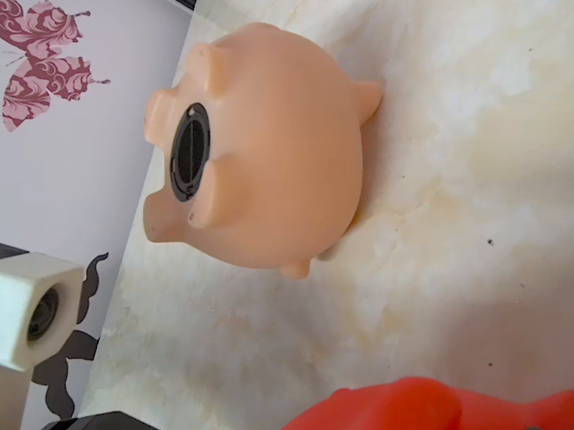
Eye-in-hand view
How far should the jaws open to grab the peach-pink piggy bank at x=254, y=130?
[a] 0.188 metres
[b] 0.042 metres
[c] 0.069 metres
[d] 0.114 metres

[d] 0.114 metres

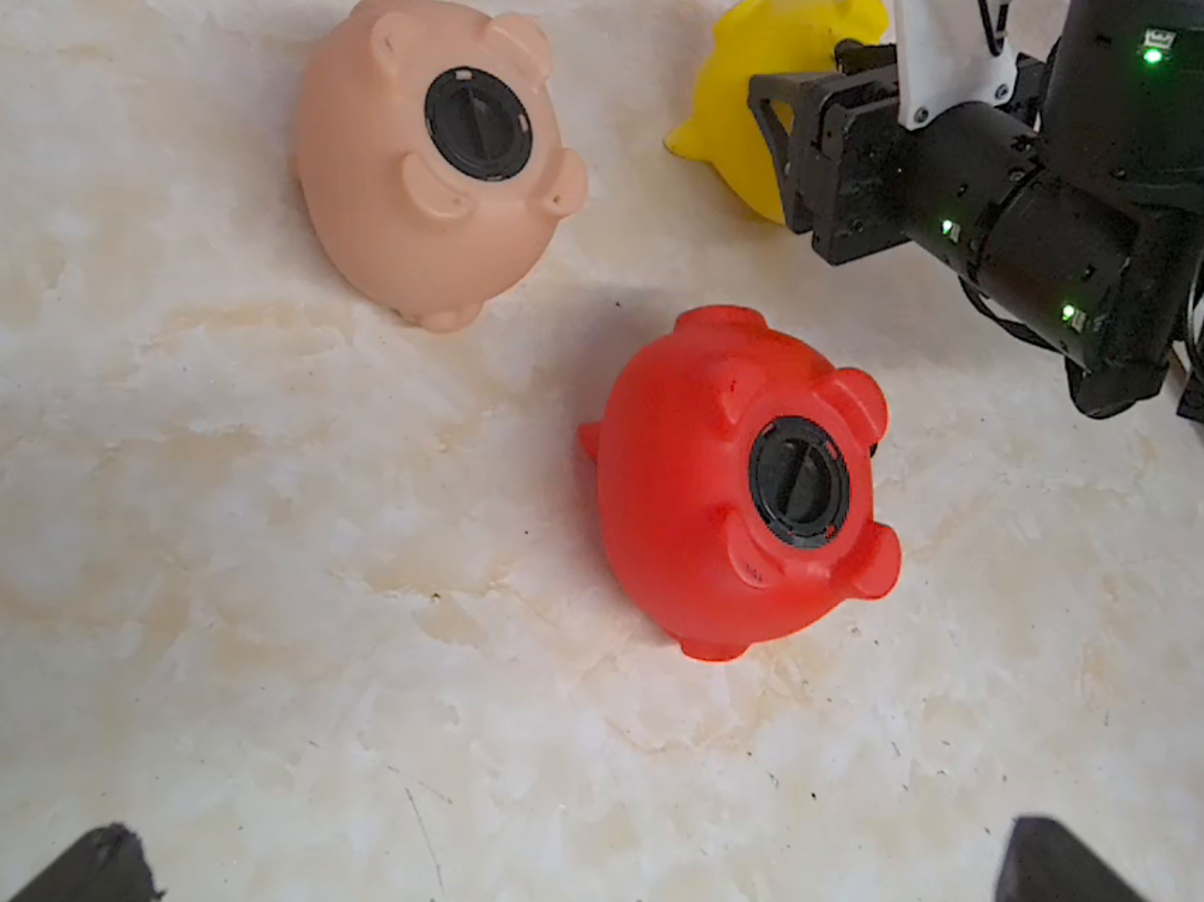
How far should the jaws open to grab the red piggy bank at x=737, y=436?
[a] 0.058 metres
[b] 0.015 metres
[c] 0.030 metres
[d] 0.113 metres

[d] 0.113 metres

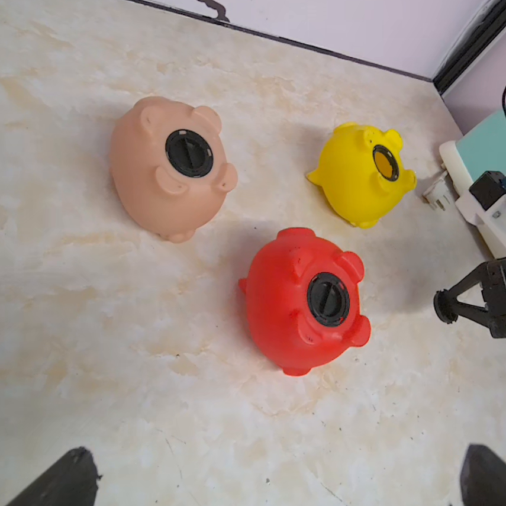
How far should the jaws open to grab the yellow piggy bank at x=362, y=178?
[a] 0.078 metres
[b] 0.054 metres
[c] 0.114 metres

[c] 0.114 metres

